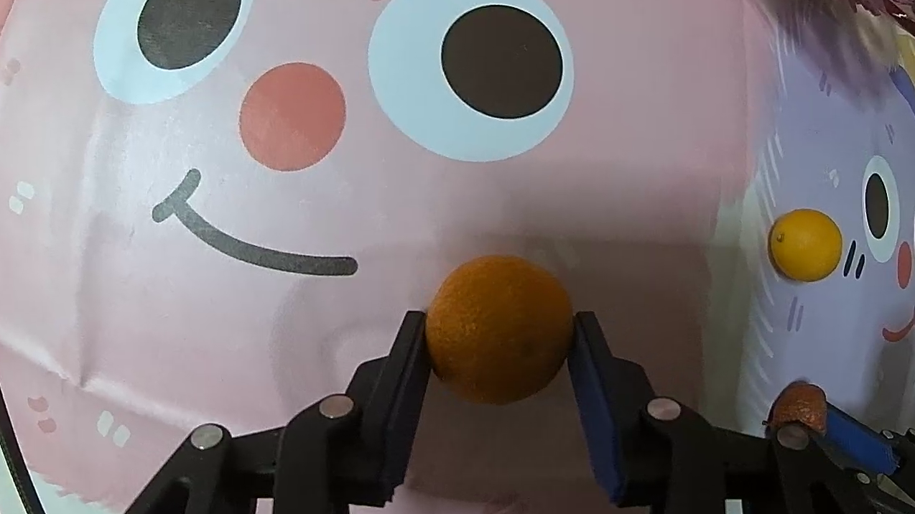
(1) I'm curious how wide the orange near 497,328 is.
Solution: 3.6 cm
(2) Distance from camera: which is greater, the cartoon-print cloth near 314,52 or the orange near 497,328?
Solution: The cartoon-print cloth is farther.
